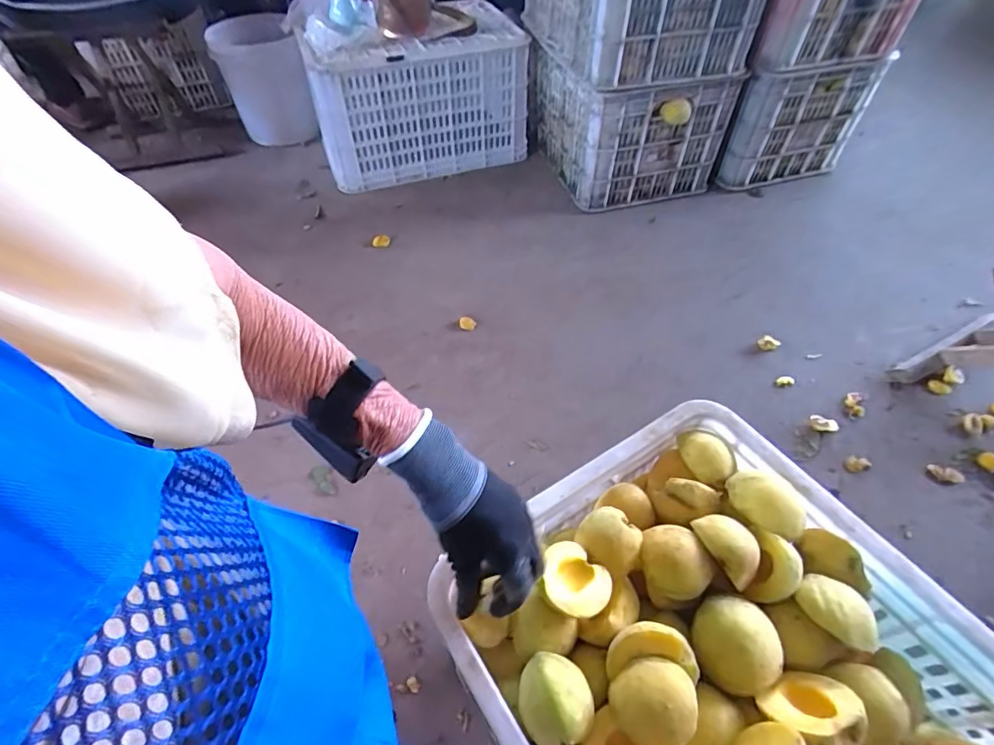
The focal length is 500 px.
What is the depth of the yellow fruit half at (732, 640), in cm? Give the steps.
Endpoints: (736, 596), (736, 696)
True size ≈ 8.1 cm
Size in the image = 696 - 596 = 100 px
Depth = focal length * true size / size in the image = 500 * 8.1 / 100 = 40.5 cm
